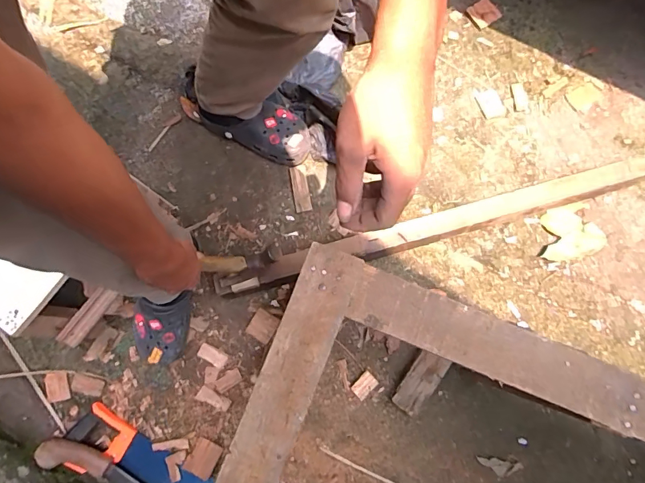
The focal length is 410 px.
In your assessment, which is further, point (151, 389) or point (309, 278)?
point (151, 389)

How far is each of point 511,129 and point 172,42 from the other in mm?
791

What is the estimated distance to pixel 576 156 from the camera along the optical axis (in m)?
0.89

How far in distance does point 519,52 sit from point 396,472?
0.92 m

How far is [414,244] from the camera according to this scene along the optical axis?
854 millimetres

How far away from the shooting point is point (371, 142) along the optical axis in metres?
0.29

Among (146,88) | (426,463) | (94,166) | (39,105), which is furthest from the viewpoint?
(146,88)

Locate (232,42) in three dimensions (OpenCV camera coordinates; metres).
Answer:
(-0.132, -0.292, 0.606)

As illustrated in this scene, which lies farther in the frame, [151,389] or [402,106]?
[151,389]

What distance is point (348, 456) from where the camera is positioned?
0.78 metres

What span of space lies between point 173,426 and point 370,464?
0.38m

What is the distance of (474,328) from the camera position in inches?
16.76

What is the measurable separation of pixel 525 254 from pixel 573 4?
1.984 feet

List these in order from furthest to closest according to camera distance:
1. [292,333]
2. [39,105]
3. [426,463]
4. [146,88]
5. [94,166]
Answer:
1. [146,88]
2. [426,463]
3. [292,333]
4. [94,166]
5. [39,105]

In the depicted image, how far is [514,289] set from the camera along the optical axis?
2.783 feet

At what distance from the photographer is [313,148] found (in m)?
0.88

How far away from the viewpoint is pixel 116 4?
38.92 inches

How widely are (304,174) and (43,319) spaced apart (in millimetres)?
544

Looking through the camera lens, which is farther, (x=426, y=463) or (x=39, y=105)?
(x=426, y=463)

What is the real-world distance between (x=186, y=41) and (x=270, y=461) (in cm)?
92.9

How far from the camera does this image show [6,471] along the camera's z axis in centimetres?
73.6

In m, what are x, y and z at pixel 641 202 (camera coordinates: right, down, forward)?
(0.667, -0.082, 0.872)

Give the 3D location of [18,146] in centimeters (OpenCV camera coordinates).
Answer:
(-18.7, -5.8, 25.4)
